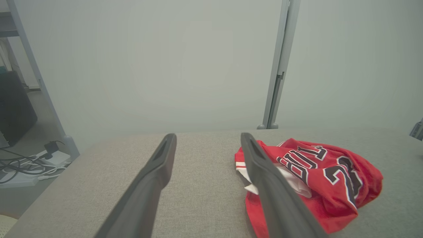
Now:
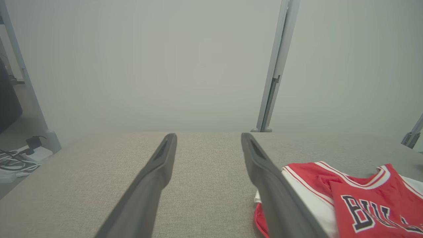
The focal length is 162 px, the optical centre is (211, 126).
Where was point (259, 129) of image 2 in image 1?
[265, 126]
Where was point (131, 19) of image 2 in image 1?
[137, 26]
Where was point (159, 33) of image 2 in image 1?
[165, 38]
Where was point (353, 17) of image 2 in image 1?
[356, 10]
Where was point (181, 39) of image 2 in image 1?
[186, 42]
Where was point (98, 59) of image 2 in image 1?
[109, 66]
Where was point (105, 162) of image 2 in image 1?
[125, 163]
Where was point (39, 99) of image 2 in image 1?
[56, 107]
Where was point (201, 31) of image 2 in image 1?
[205, 33]
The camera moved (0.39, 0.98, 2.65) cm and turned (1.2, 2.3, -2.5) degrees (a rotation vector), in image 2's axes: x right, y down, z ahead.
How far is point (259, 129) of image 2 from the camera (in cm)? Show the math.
In image 1: (265, 126)
Lens distortion: small
Corrected for the turn = (265, 126) rotated by (-1.2, -2.3, 2.5) degrees = (258, 132)
Disparity in y = 132 - 129 = 3 px, too small to triangulate
Depth by eye ≈ 84.3 cm
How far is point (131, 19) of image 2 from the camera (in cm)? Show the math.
In image 1: (137, 26)
Lens distortion: small
Corrected for the turn = (137, 26) rotated by (-1.2, -2.3, 2.5) degrees = (134, 26)
Disparity in y = 26 - 19 = 7 px, too small to triangulate
Depth by eye ≈ 56.3 cm
